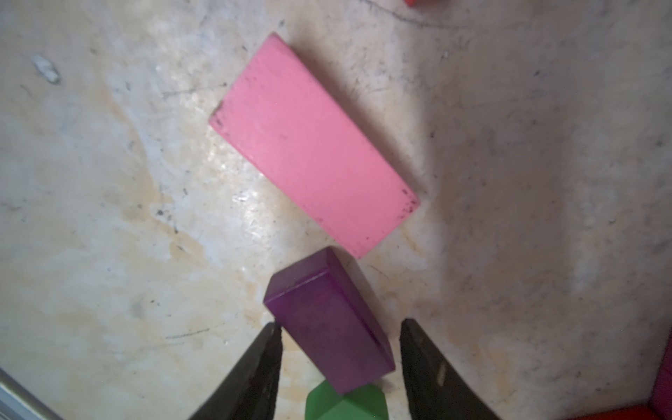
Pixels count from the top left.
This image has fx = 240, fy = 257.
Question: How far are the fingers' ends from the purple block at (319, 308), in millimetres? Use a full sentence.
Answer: The Euclidean distance from the gripper fingertips to the purple block at (319, 308) is 17 millimetres.

